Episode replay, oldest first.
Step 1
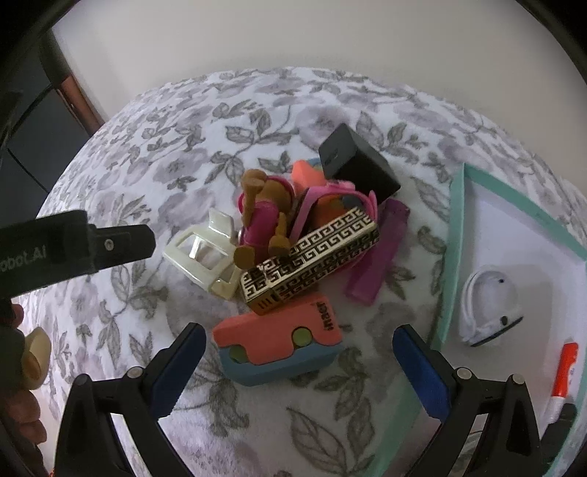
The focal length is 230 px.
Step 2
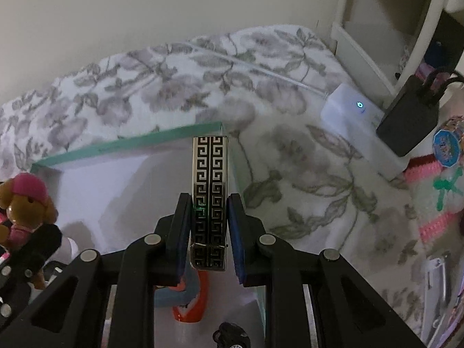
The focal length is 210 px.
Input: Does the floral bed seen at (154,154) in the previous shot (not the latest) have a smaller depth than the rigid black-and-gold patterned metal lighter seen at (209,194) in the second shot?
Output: no
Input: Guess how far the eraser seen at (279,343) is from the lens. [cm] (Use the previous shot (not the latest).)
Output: 11.4
